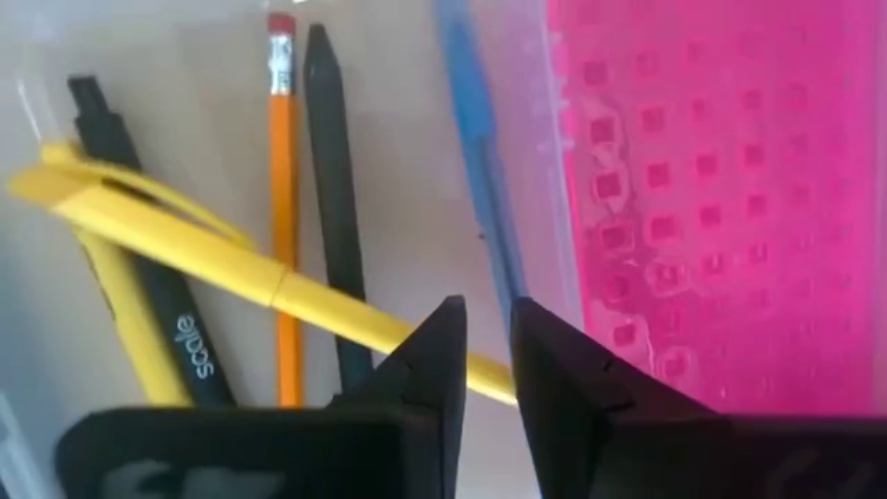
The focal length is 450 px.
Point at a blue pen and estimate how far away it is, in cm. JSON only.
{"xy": [478, 167], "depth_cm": 13.2}
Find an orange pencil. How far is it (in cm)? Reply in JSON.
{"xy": [284, 208], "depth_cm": 11.8}
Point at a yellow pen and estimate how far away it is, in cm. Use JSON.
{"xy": [209, 250], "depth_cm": 10.7}
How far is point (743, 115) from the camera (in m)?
0.145
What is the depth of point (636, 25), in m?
0.133
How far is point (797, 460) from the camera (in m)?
0.035
